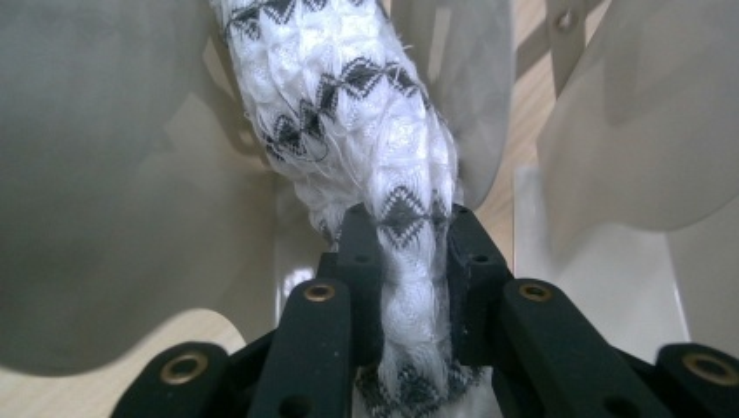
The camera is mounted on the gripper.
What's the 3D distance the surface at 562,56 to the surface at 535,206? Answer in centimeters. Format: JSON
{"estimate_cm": 8.8}

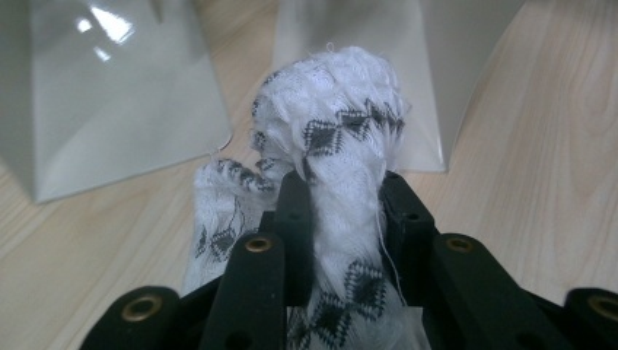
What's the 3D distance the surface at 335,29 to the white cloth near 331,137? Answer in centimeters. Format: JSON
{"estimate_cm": 11.7}

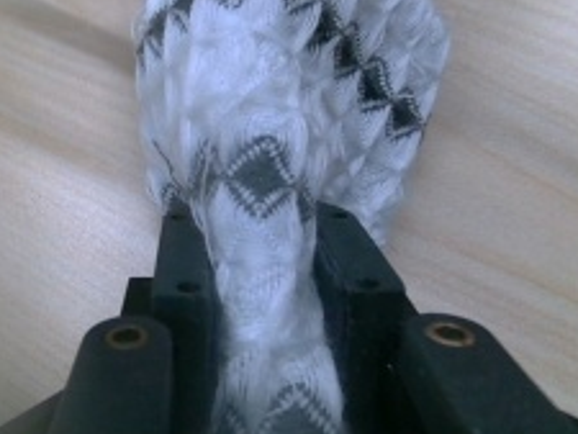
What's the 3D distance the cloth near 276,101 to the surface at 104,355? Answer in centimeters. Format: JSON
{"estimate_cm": 4.2}

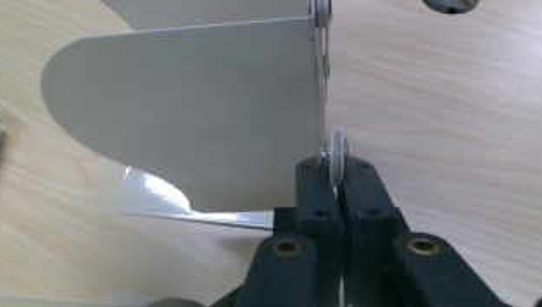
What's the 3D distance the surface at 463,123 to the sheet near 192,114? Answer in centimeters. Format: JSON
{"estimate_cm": 20.5}

